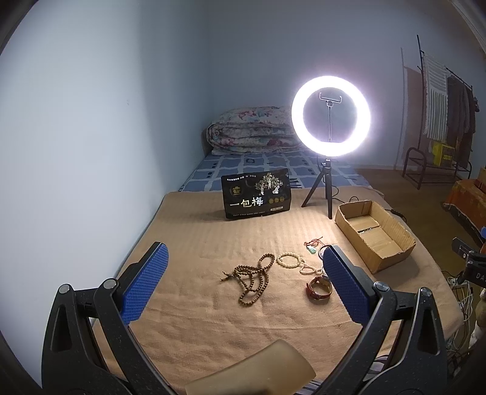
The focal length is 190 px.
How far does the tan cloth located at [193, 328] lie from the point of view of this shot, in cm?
Around 30.2 centimetres.
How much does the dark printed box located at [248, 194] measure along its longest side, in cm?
Around 23.6 centimetres.
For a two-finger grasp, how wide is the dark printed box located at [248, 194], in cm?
Around 14.9 centimetres.
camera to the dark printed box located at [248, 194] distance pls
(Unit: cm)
Around 62.7 centimetres.
